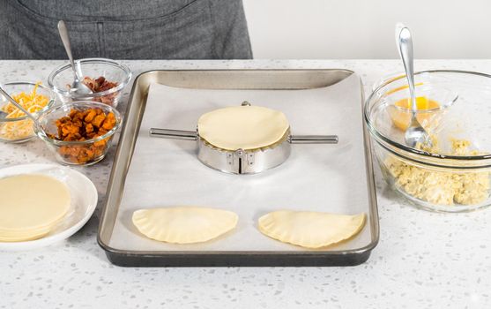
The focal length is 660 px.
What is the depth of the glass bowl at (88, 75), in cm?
128.8
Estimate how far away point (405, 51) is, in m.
1.077
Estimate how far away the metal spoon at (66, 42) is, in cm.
124.3
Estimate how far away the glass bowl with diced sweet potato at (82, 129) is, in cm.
109.0
